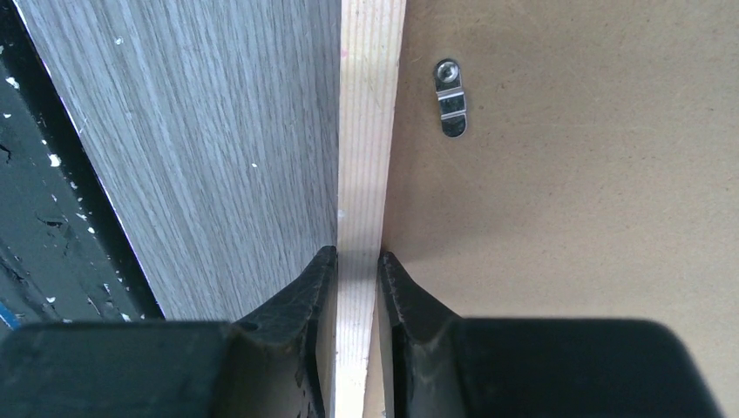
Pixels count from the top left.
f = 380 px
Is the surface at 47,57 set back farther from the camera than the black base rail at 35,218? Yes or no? No.
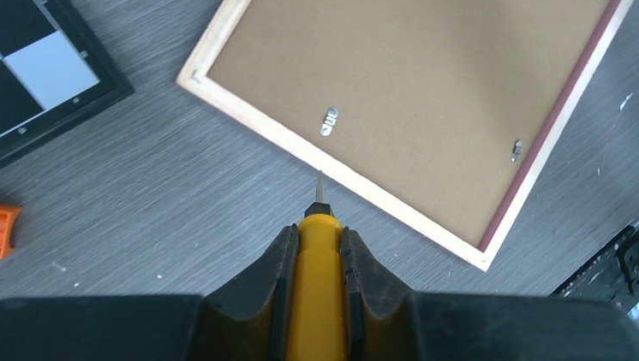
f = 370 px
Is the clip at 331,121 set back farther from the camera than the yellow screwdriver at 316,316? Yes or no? Yes.
